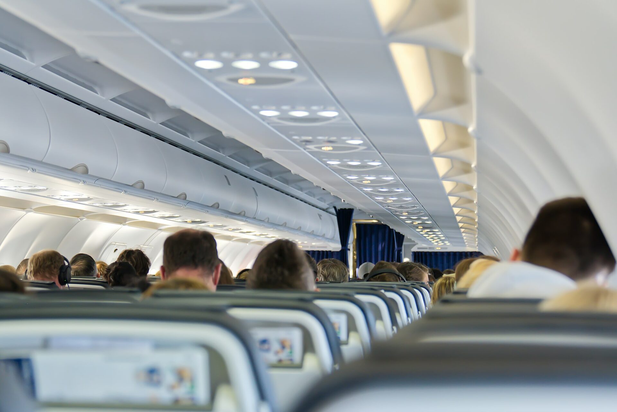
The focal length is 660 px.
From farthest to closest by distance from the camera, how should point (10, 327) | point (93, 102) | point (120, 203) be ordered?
point (120, 203)
point (93, 102)
point (10, 327)

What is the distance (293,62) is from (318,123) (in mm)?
2350

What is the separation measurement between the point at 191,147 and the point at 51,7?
9.13 m

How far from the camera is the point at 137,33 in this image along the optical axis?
4.91 m

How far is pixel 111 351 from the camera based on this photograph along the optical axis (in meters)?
1.43

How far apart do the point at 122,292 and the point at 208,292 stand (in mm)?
946

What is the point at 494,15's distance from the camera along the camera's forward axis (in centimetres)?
371

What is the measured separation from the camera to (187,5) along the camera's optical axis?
4.30m

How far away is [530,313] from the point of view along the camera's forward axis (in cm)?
118

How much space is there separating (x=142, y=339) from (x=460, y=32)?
12.6ft

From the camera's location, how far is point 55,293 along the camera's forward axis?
2.98 m

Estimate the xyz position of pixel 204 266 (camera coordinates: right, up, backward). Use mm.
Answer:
(-663, -384, -4176)

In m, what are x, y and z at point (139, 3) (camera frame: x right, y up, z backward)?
(-1.11, 1.33, -4.30)

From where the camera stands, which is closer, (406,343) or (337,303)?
(406,343)

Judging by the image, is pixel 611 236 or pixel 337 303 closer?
pixel 337 303

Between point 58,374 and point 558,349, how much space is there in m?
1.13

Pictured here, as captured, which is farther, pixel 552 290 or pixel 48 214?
pixel 48 214

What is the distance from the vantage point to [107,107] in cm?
1027

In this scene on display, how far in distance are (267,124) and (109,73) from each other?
2689 mm

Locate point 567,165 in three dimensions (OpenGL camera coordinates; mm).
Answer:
(1979, 307, -5012)

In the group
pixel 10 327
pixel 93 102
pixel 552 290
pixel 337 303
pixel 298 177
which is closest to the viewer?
pixel 10 327

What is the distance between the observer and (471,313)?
1.34m

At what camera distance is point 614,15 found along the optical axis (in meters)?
2.80
